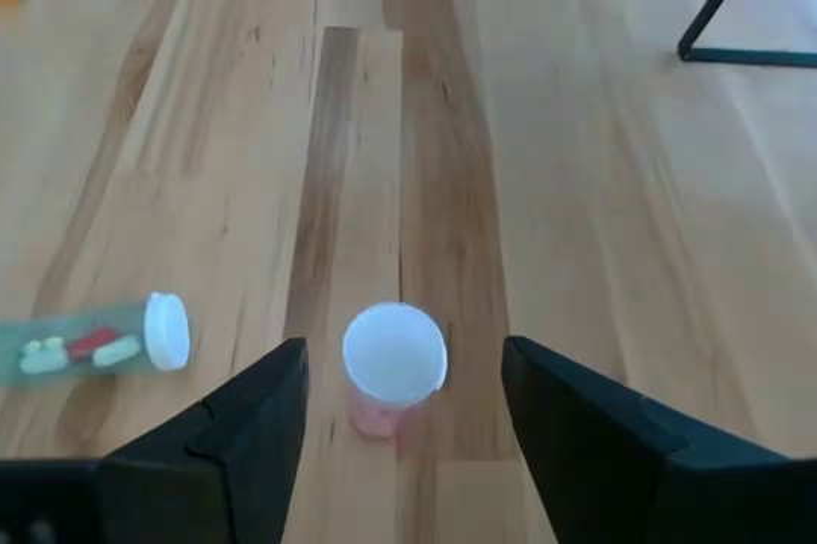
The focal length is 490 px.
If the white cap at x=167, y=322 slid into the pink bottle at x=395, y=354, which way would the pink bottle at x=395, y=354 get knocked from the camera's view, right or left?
right
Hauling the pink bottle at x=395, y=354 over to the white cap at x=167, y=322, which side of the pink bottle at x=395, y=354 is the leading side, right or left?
left
